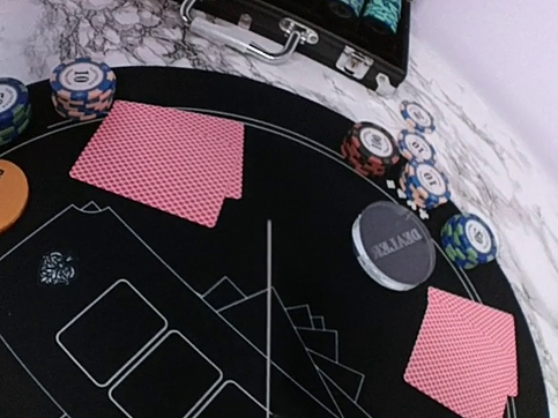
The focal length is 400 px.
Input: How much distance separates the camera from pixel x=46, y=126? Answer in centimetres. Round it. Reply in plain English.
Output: In camera coordinates, pixel x=46, y=126 has a depth of 21 cm.
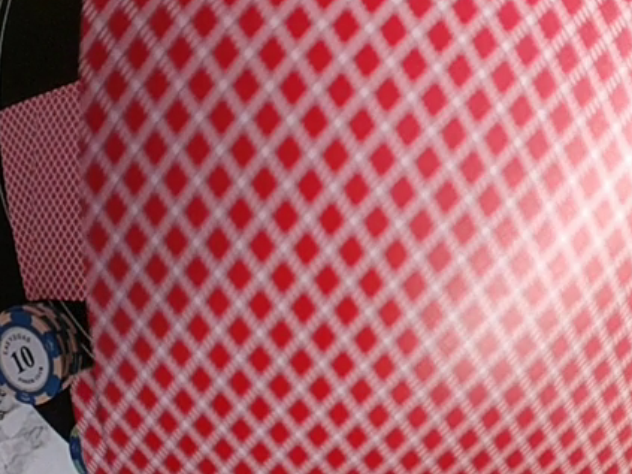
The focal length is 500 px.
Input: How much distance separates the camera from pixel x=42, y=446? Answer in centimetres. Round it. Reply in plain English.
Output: In camera coordinates, pixel x=42, y=446 has a depth of 21 cm.
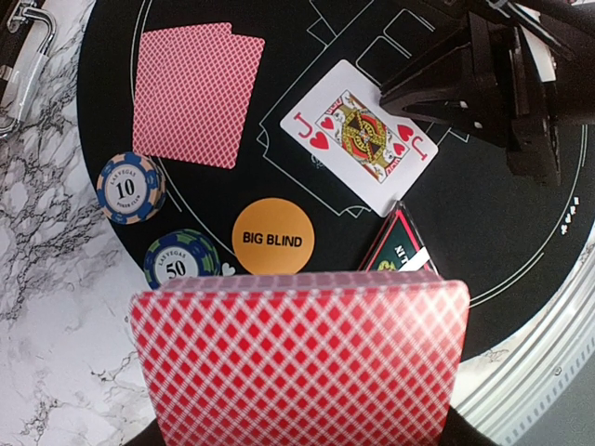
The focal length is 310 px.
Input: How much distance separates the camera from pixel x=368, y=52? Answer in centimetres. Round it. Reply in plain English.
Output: In camera coordinates, pixel x=368, y=52 has a depth of 18 cm.
